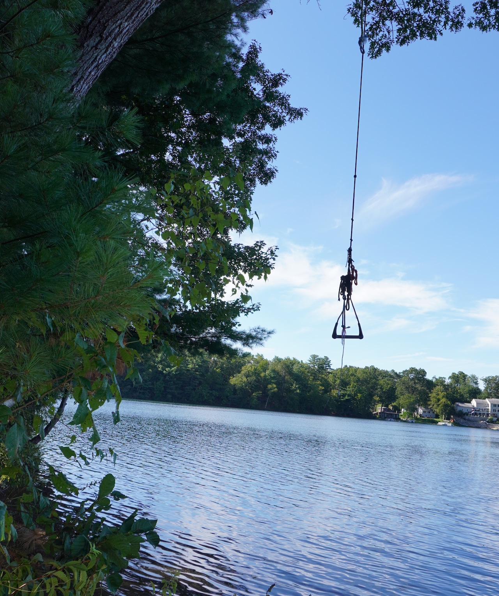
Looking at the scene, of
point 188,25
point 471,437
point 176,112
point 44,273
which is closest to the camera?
point 44,273

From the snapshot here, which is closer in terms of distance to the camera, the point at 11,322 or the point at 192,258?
the point at 11,322

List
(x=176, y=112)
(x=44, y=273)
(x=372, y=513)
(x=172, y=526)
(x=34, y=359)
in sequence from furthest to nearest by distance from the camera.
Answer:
(x=372, y=513), (x=172, y=526), (x=176, y=112), (x=34, y=359), (x=44, y=273)

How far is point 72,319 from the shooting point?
1738 millimetres

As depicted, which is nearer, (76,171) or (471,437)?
(76,171)

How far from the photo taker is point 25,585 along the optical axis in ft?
8.72

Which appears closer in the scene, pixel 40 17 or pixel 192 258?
pixel 40 17

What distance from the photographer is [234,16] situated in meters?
4.25

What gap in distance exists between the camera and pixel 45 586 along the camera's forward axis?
355 cm

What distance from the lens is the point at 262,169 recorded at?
850 cm

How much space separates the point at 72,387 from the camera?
2318 millimetres

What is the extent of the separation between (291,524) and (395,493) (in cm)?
660

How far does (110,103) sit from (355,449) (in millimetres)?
27532

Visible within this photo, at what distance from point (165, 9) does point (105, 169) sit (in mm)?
2751

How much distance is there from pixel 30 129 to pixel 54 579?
219 centimetres

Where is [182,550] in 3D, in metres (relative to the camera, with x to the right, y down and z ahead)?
(-1.01, 3.79, 7.34)

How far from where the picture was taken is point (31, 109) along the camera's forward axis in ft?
5.45

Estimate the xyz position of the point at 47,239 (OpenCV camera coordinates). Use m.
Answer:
(-0.65, -0.19, 1.58)

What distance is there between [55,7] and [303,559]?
8.19 m

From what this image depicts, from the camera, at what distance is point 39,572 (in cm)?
405

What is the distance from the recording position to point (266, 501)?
11695 millimetres

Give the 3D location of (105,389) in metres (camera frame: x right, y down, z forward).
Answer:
(-0.63, 0.40, 2.14)

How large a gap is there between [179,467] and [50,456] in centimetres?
401
